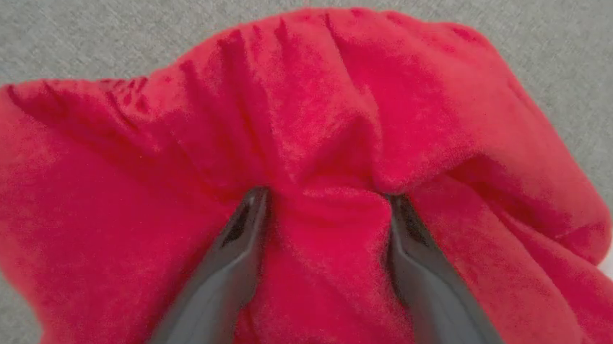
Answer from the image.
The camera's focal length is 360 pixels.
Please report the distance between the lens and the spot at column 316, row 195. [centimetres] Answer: 10.2 cm
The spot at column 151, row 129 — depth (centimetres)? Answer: 10.2 cm
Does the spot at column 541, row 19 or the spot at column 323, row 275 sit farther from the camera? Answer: the spot at column 541, row 19
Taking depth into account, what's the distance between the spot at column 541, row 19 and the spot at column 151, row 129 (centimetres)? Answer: 16.8 cm
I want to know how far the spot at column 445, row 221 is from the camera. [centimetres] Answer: 10.5 cm
